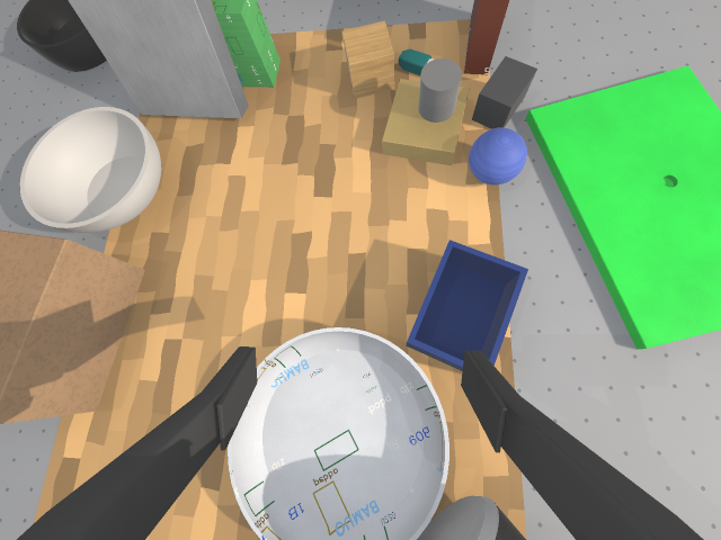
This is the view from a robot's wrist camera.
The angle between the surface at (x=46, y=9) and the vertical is 4°.
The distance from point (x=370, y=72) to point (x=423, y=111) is 5.9 centimetres.
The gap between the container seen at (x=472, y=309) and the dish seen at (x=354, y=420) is 0.5 centimetres.
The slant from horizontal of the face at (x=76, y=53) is 86°.
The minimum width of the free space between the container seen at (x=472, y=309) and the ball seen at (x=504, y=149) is 5.9 centimetres.
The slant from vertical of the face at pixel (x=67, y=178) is 37°.
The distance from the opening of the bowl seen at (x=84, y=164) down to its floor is 3.6 centimetres.
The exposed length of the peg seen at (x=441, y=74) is 3.2 centimetres.
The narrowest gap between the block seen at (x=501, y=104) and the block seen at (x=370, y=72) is 7.3 centimetres.
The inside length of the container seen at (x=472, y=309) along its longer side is 6.4 centimetres.
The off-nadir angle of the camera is 17°.
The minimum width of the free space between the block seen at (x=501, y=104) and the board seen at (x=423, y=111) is 0.8 centimetres.
